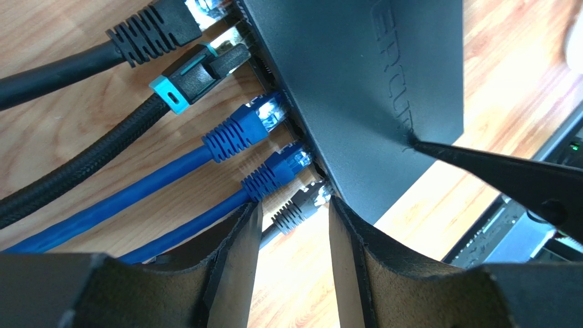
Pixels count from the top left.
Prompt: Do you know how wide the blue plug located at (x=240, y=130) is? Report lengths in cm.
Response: Close to 1.4 cm.

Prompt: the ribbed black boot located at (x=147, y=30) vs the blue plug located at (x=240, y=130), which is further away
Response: The blue plug sits farther back.

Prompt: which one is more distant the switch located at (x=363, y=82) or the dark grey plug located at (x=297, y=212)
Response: The dark grey plug is further away.

